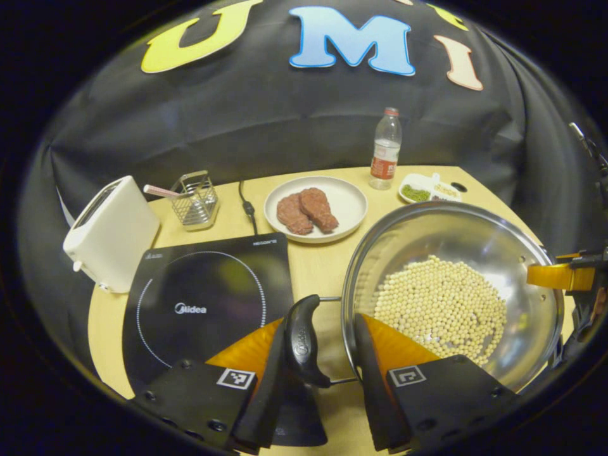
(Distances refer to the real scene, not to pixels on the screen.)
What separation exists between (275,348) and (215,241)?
0.265 metres

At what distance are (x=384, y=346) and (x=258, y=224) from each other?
370 mm

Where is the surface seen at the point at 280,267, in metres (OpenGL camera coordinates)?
(-0.034, -0.063, -0.278)

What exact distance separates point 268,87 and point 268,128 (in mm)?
131

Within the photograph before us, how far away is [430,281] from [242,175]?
54.0 cm

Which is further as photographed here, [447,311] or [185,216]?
[185,216]

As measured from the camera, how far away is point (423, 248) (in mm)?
230

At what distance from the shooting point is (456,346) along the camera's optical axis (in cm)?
14.4

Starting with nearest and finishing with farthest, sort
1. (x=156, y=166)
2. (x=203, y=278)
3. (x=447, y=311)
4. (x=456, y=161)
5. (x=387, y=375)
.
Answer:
(x=387, y=375) → (x=447, y=311) → (x=203, y=278) → (x=156, y=166) → (x=456, y=161)

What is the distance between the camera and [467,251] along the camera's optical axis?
216 millimetres

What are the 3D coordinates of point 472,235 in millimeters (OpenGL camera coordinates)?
(231, -12, -209)

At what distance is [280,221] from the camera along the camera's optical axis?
1.357 ft

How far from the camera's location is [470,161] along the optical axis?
1.878 ft

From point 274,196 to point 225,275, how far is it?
0.842ft

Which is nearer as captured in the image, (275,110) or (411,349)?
(411,349)

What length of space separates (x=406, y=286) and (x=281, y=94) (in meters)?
0.518

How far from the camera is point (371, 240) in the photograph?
0.586ft

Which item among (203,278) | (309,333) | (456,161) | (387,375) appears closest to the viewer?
(387,375)

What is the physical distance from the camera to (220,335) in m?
0.198

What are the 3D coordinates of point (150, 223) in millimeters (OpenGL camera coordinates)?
(-380, 14, -394)

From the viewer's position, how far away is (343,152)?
53.7 centimetres

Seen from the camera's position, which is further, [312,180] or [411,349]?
[312,180]

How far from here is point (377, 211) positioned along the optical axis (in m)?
0.424
